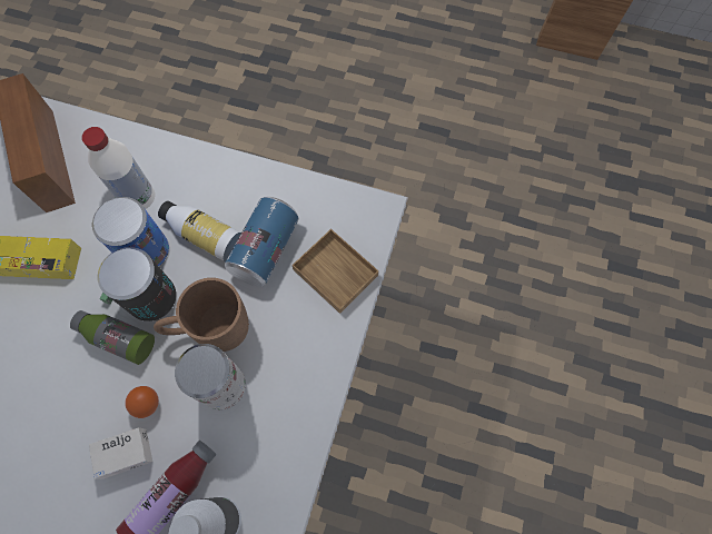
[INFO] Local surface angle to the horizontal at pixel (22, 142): 0 degrees
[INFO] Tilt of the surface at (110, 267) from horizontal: 0 degrees
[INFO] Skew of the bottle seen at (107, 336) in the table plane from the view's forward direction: 70 degrees
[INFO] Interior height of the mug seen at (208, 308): 89 mm
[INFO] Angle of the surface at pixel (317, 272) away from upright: 90 degrees
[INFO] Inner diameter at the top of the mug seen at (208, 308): 77 mm
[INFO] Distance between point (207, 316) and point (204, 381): 169 mm
